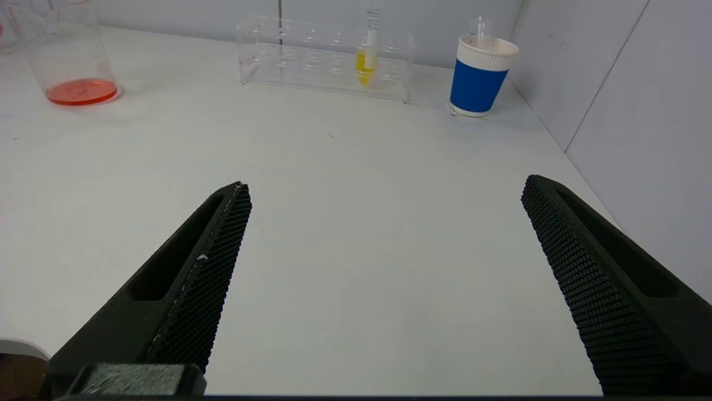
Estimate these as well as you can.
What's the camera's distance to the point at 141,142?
37.0 centimetres
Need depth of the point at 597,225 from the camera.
9.6 centimetres
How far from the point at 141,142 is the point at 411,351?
33.3 centimetres
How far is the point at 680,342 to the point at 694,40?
34.8 centimetres
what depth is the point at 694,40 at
29.0 centimetres
